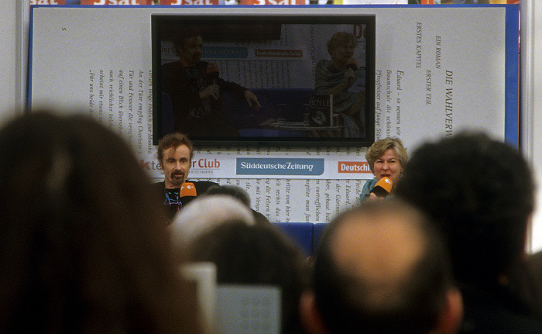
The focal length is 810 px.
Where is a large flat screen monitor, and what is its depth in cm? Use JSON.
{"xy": [265, 77], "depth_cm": 441.3}
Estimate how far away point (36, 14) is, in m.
4.542
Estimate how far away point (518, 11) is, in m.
4.437
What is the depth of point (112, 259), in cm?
188.3
